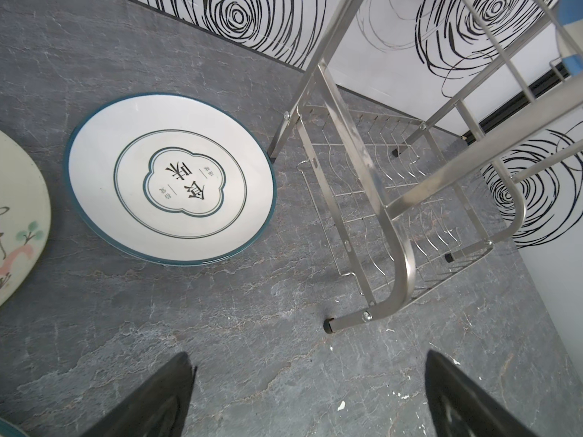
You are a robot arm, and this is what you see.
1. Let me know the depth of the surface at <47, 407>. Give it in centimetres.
18.8 centimetres
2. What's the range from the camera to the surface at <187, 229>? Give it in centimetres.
27.2 centimetres
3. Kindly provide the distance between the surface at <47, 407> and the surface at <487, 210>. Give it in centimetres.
83.2 centimetres
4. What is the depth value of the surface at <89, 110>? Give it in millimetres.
286 millimetres
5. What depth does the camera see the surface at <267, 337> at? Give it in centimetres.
26.6 centimetres
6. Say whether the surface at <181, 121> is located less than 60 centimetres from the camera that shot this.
yes
